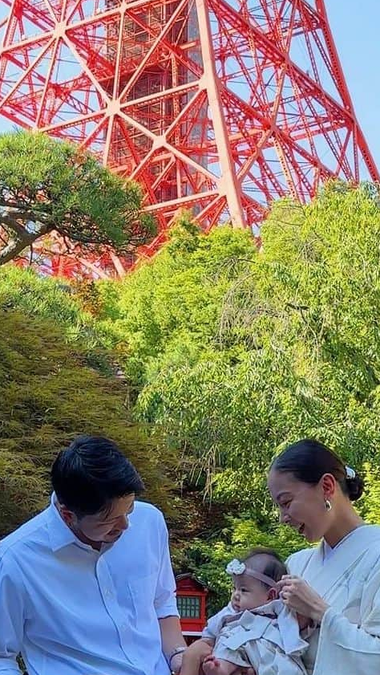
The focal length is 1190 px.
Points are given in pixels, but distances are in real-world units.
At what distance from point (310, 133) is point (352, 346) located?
19.4 meters

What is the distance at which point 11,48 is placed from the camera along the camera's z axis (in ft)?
103

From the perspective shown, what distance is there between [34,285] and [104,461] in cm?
1271

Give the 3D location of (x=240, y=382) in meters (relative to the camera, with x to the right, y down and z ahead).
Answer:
(0.47, 0.41, 10.90)

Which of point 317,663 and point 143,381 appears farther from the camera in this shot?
point 143,381

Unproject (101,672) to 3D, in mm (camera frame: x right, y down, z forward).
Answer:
(-212, 794, 2755)

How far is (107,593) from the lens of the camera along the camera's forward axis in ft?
9.23

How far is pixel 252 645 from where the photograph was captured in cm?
269

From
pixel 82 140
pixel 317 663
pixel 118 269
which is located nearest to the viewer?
pixel 317 663

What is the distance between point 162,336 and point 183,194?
521 inches

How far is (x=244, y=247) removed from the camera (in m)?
18.6

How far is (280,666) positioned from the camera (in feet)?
8.62

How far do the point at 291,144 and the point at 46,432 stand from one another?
25417 mm

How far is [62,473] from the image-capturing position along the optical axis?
265 cm

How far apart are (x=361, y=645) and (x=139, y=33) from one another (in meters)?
31.0

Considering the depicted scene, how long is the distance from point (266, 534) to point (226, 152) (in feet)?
54.2

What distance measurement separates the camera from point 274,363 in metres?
10.9

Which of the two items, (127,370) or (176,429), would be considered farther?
(127,370)

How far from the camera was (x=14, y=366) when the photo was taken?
14.2ft

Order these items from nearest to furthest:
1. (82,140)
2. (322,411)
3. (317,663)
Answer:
(317,663) < (322,411) < (82,140)

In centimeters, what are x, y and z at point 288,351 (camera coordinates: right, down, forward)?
(91, 14, 1104)

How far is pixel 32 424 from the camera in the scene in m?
4.27

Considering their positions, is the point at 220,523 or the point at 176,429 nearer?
the point at 176,429
